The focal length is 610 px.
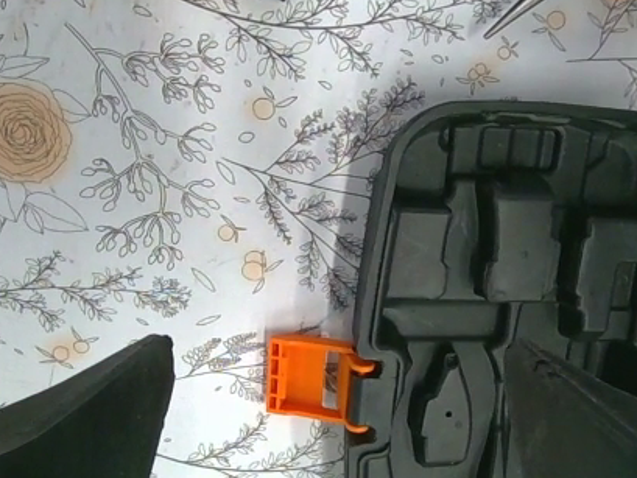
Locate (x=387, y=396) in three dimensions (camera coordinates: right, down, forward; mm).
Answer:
(29, 66, 251)

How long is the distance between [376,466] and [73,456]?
7.48 inches

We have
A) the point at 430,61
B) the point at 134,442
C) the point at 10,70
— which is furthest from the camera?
the point at 430,61

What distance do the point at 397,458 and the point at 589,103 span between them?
189 millimetres

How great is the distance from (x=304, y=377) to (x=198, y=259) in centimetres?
7.1

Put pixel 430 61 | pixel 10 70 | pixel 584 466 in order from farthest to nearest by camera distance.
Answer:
pixel 430 61 > pixel 10 70 > pixel 584 466

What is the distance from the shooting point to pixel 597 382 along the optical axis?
0.352ft

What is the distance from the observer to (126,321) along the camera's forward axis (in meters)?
0.26

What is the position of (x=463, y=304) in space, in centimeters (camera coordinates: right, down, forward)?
(6.7, 3.0, 27.4)

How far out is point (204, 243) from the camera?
263 millimetres

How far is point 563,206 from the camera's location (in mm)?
272

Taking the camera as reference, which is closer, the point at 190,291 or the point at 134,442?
the point at 134,442

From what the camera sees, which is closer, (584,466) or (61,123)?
(584,466)

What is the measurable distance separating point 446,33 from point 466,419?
17.2cm

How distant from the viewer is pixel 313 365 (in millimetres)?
273

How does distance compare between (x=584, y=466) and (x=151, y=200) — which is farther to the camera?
(x=151, y=200)

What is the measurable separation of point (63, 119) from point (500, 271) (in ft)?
0.62

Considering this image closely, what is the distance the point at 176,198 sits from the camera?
257 mm

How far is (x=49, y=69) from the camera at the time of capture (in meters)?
0.24

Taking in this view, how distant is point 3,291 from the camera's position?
25.5cm

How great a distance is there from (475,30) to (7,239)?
214 mm

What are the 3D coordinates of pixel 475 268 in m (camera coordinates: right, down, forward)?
(0.069, 0.013, 0.263)

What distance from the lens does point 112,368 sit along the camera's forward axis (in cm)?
11.7
